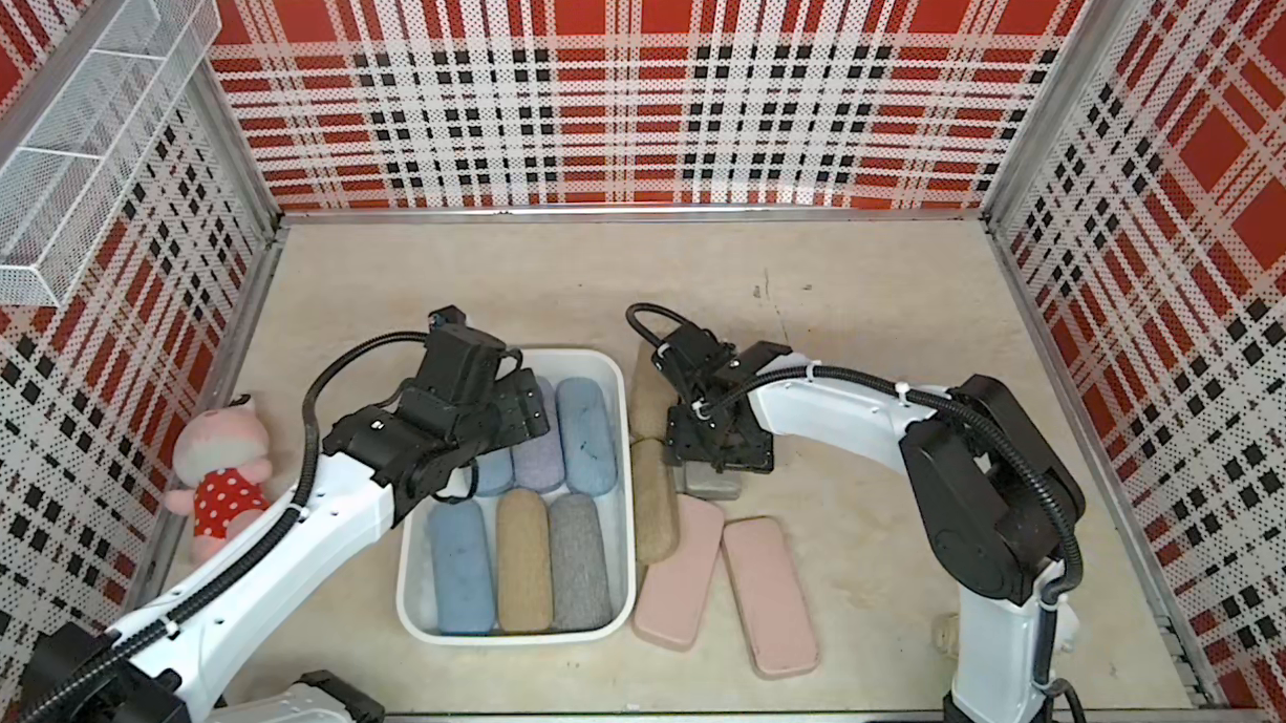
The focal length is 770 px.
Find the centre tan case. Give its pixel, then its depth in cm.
(523, 562), 84.4 cm
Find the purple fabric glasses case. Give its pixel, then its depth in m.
(538, 465), 0.922 m
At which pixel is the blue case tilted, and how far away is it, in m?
(492, 470), 0.918 m
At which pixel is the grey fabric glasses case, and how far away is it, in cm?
(580, 600), 81.8 cm
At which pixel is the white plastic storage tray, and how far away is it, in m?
(616, 368), 0.965 m
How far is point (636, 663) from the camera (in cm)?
82.0
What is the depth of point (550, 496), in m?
0.921
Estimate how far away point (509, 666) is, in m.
0.815
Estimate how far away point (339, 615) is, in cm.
84.6
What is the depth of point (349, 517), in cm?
51.7
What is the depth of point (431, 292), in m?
1.156
